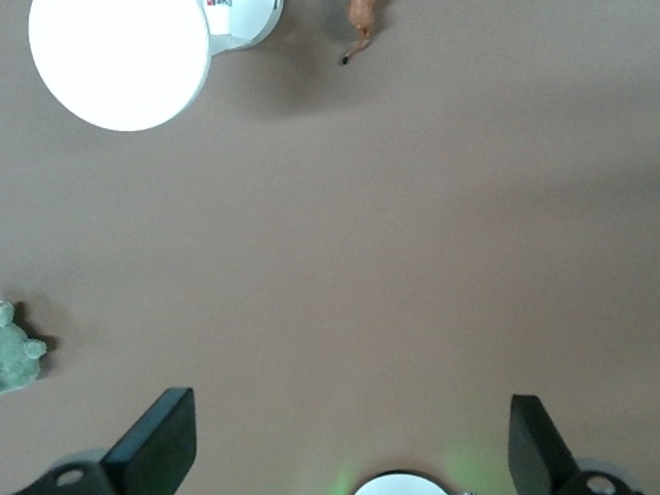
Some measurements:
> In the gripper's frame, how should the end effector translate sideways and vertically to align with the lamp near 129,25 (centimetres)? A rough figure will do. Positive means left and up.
[16, 18]
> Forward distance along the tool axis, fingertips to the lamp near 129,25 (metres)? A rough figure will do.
0.20
